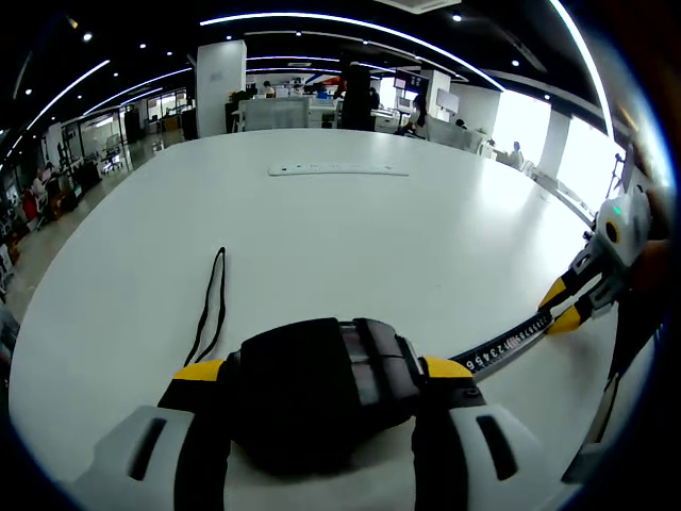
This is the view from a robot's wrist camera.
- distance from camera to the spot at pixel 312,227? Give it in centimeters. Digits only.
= 26.1
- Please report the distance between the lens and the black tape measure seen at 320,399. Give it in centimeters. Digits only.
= 5.5
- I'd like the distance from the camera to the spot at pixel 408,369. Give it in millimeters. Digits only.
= 69
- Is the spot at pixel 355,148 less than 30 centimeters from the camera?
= no
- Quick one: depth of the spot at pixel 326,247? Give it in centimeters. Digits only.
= 23.5
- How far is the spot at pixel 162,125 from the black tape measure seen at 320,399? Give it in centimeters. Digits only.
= 656.4
